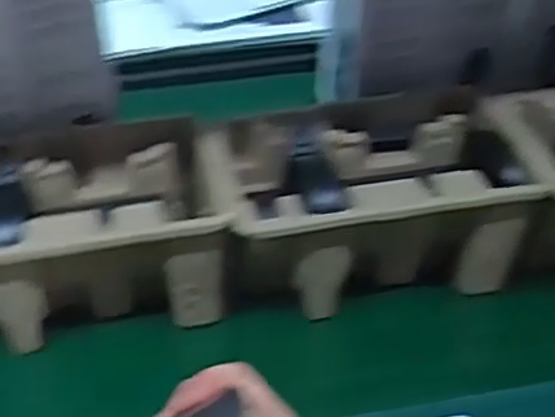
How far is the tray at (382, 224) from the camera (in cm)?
63.4
